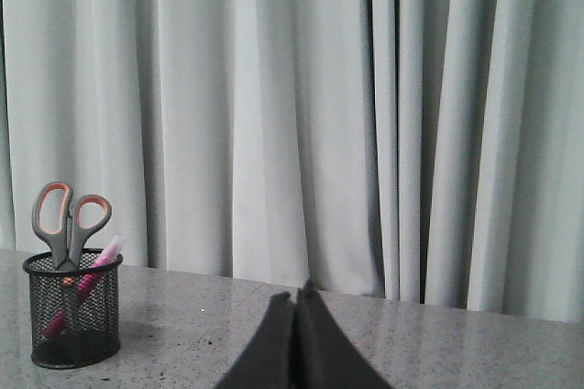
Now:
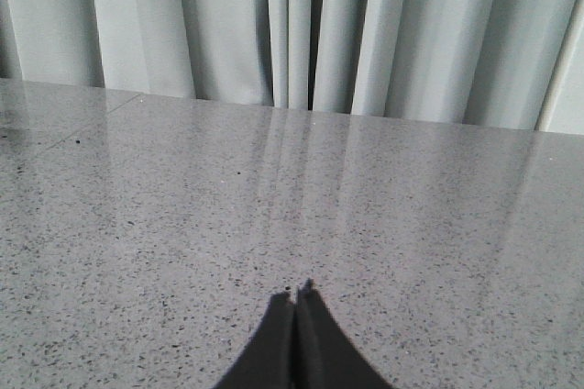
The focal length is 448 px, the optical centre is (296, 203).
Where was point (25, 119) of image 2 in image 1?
[167, 316]
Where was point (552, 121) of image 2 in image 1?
out of view
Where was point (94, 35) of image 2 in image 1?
[229, 233]
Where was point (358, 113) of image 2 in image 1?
[474, 309]
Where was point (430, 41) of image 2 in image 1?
[546, 239]
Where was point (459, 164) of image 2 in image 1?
out of view
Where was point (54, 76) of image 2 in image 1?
[192, 266]
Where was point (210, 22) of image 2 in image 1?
[327, 221]
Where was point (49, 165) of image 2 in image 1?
[186, 371]
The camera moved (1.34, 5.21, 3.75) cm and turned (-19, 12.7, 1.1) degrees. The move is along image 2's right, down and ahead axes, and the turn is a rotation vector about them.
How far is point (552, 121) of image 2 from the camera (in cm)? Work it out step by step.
Same point in image 1: out of view, so can't triangulate
Depth by eye ≈ 63.8 cm
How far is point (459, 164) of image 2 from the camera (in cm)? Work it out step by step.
Same point in image 1: out of view, so can't triangulate
Depth by eye ≈ 49.2 cm
